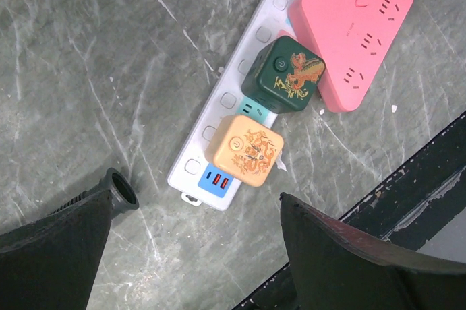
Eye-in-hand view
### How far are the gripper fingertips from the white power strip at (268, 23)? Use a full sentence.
The white power strip is located 26 centimeters from the end effector's fingertips.

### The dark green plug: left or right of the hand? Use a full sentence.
In the photo, the dark green plug is found to the right of the gripper.

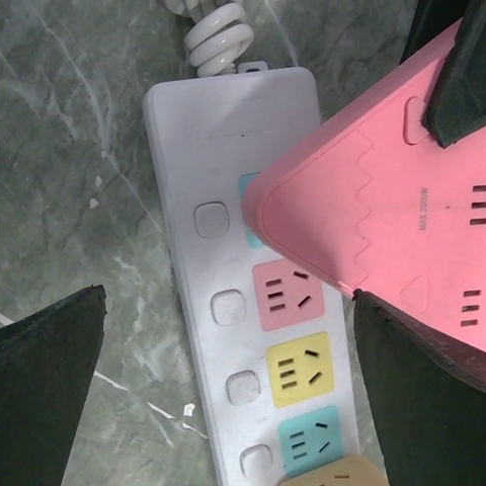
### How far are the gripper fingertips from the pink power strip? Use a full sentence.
The pink power strip is located 7 centimeters from the end effector's fingertips.

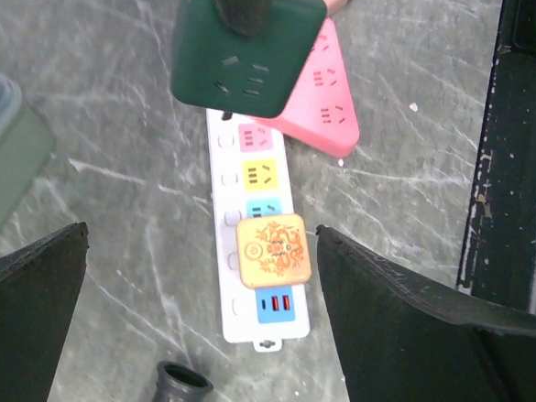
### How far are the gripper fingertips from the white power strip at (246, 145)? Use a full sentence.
The white power strip at (246, 145) is located 27 centimeters from the end effector's fingertips.

